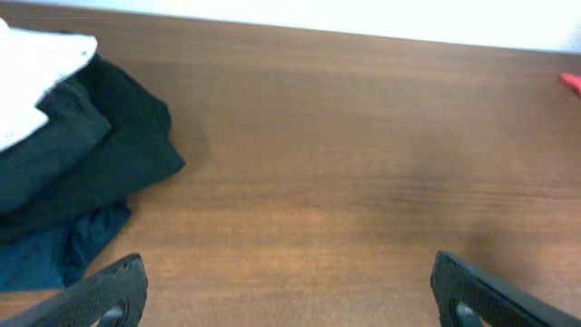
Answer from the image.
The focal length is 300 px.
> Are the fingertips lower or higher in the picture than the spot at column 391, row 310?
The fingertips are higher in the picture.
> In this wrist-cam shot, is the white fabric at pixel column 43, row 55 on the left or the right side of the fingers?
Going by the photo, left.
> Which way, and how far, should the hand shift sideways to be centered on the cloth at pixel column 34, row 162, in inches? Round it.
Best guess: 9 inches to the left.
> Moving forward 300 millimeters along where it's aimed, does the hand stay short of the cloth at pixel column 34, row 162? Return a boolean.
False
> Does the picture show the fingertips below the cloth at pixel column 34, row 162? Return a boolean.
True.
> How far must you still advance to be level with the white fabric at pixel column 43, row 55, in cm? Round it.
Around 24 centimeters forward.
